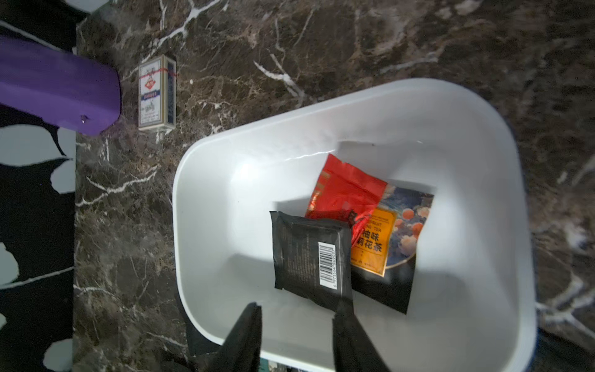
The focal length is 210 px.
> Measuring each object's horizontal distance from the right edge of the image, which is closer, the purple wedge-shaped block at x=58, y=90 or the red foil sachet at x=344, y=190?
the red foil sachet
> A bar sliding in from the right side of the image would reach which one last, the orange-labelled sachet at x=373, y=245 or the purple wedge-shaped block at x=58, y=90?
the purple wedge-shaped block
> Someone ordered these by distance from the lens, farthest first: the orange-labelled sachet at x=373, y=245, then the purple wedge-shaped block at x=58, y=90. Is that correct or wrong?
wrong
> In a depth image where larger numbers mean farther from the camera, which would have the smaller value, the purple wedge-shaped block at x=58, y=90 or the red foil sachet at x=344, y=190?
the red foil sachet
